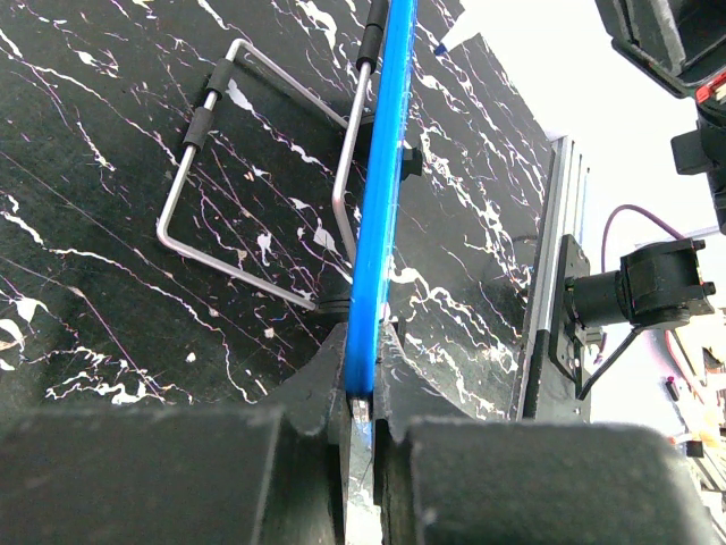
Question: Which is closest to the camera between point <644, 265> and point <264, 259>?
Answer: point <264, 259>

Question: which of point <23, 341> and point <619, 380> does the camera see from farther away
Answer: point <619, 380>

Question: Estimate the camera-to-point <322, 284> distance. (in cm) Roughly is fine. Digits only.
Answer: 30

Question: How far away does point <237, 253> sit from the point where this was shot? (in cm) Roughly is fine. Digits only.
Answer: 26

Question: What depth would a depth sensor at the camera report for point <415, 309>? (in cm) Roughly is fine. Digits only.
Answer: 36

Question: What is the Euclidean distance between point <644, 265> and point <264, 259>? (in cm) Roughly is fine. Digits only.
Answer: 41

